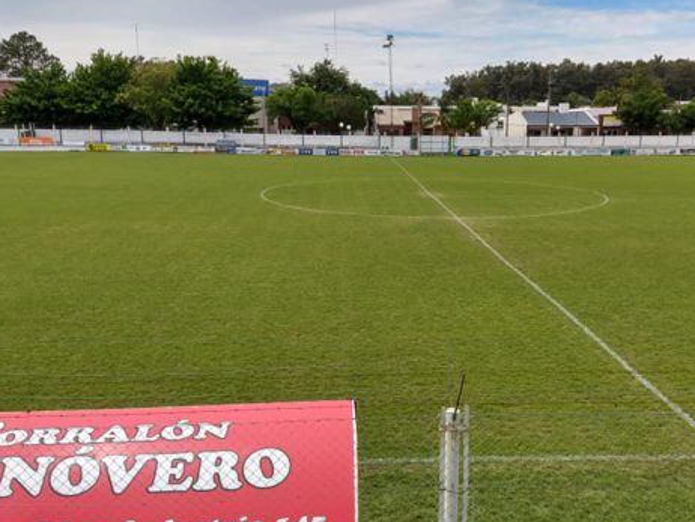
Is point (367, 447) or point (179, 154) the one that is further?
point (179, 154)

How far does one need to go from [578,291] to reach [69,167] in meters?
38.6

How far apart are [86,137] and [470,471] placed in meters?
73.3

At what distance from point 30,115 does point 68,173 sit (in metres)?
43.2

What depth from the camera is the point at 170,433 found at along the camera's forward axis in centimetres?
471

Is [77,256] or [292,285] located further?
[77,256]

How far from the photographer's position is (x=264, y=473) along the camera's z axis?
4.40 m

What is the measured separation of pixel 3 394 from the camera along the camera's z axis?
8.72m

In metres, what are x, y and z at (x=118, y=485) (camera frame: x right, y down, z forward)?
(-1.33, 1.31, 4.37)

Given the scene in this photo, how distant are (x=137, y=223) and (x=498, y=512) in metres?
18.2

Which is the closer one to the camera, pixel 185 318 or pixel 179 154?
pixel 185 318

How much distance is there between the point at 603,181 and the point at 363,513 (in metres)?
34.3

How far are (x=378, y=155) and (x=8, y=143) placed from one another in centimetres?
3297

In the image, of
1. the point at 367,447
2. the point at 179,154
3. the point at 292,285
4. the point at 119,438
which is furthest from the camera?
the point at 179,154

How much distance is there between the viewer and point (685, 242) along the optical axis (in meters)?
18.7

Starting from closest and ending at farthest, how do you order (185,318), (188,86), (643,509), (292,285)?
(643,509), (185,318), (292,285), (188,86)

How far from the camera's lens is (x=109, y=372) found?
375 inches

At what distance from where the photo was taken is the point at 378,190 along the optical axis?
32250 mm

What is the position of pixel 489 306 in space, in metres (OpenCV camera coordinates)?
(2.45, 0.78, 12.54)

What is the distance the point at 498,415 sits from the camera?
800 centimetres

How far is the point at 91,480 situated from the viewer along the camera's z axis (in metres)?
4.40

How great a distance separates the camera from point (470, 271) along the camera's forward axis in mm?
15347

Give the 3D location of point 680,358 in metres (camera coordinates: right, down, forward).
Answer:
(4.53, 1.33, 9.74)
